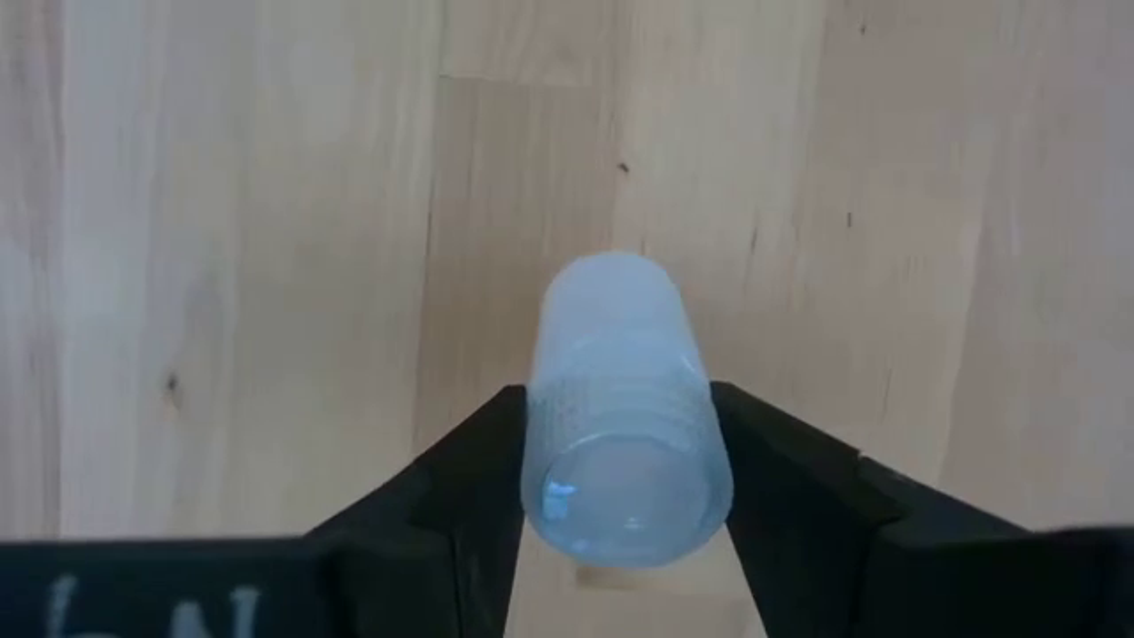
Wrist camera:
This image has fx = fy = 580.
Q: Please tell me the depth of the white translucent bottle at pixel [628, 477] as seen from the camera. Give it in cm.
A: About 8.5 cm
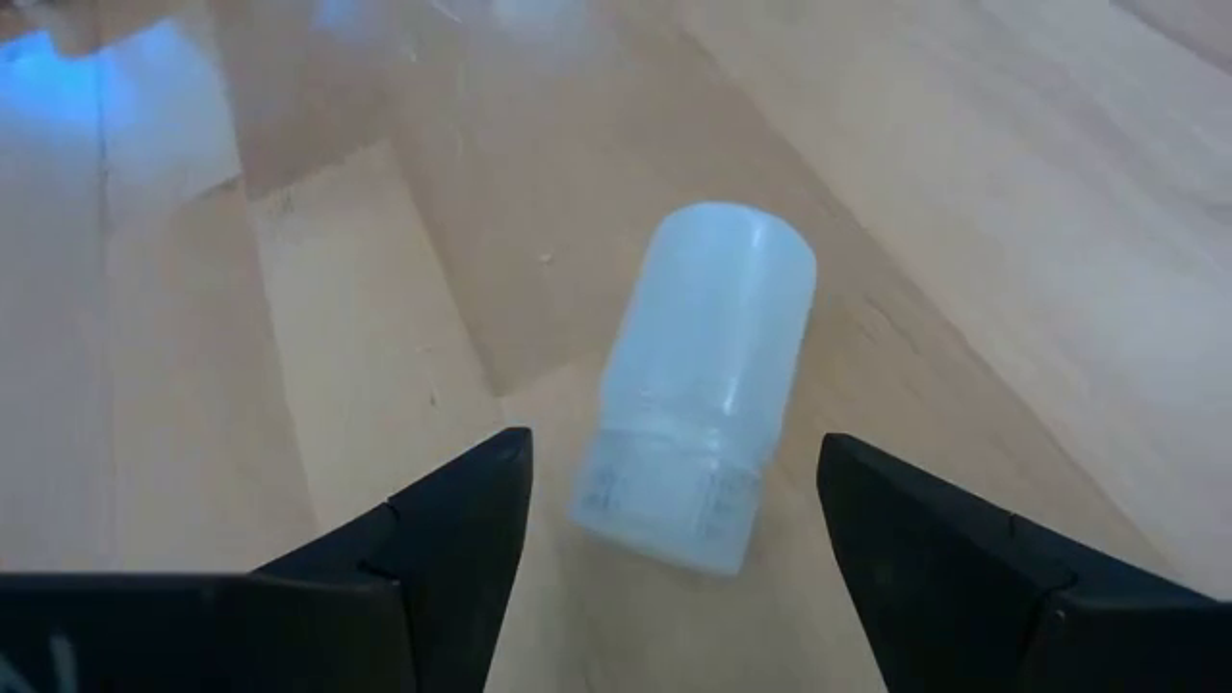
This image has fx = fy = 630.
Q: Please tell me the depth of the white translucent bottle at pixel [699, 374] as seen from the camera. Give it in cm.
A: About 10.6 cm
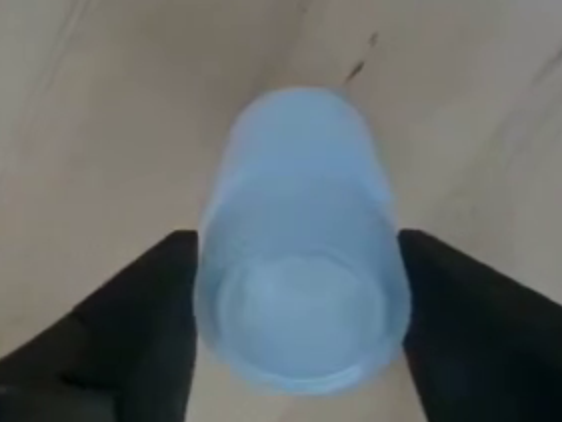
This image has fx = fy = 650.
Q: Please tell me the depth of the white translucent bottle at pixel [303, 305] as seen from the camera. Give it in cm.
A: About 8.8 cm
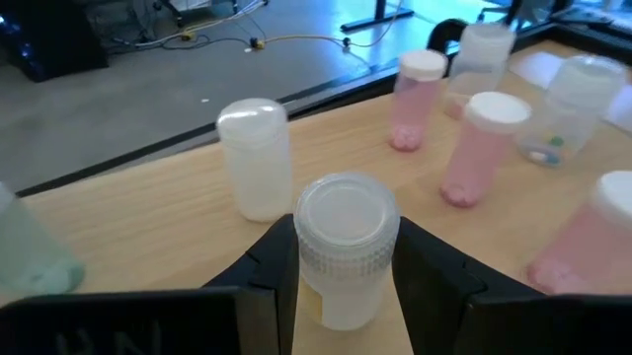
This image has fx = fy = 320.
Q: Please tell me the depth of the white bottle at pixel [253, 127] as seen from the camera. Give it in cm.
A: About 14.2 cm
